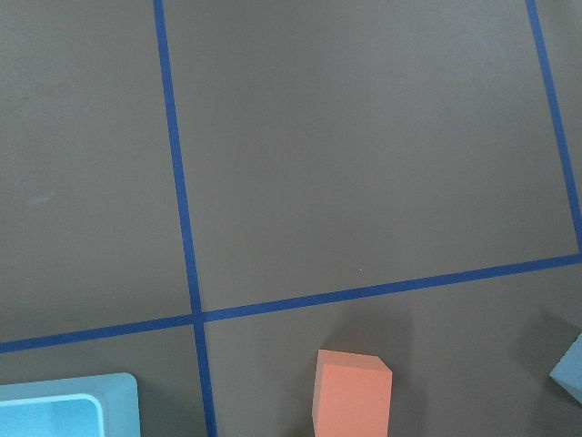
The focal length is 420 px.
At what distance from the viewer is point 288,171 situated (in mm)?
434

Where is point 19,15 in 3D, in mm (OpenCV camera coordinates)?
(-287, -217, 443)

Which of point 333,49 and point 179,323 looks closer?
point 179,323

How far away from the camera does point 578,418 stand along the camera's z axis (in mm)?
418

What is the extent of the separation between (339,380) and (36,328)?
0.981ft

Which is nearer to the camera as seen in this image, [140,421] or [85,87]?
[140,421]

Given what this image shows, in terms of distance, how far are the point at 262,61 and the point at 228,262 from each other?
0.697 ft

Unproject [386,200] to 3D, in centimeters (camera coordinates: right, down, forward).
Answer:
(9.8, -2.0, 43.3)

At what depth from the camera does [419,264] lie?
0.428 m

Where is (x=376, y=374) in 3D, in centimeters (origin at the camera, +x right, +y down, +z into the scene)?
(7.1, 12.9, 35.4)

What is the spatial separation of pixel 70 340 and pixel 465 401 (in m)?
0.394

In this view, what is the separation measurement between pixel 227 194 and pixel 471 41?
30.6 cm

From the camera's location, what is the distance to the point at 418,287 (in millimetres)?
426

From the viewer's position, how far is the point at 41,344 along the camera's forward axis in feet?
1.357

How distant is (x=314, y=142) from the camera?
0.437 meters

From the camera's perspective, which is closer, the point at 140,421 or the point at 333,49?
the point at 140,421

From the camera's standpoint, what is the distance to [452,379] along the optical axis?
419mm

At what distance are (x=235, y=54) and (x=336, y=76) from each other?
0.108 m

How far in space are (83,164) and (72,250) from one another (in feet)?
0.289

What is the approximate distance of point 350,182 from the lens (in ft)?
1.424

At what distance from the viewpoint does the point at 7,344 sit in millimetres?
413
